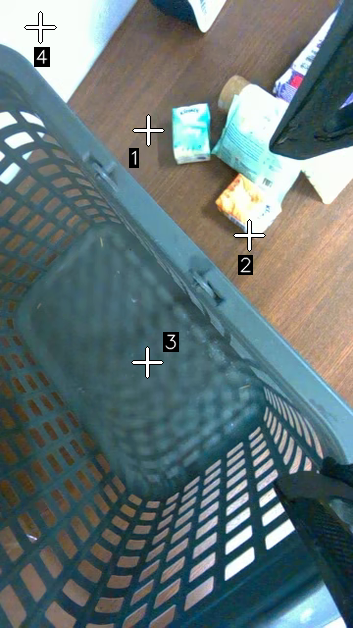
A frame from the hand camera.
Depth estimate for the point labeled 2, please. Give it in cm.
43.5

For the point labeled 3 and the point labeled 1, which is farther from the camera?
point labeled 1

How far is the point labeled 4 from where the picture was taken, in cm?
43.6

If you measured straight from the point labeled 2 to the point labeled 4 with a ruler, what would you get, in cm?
40.6

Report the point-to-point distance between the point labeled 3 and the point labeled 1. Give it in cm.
35.9

